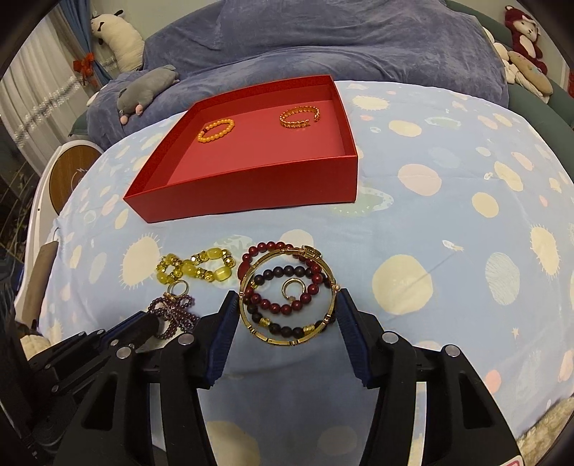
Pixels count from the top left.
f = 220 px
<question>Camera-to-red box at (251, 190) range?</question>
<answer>0.183 m</answer>
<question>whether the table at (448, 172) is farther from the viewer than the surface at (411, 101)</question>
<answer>no</answer>
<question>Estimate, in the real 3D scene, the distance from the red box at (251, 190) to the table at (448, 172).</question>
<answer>0.209 m</answer>
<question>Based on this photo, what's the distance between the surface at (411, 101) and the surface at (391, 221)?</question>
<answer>0.283 m</answer>
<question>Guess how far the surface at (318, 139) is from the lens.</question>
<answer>0.251 m</answer>
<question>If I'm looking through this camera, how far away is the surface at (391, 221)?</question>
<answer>0.172 m</answer>
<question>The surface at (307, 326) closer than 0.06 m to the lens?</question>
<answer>no</answer>
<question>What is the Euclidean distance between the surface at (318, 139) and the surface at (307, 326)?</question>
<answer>0.213 m</answer>
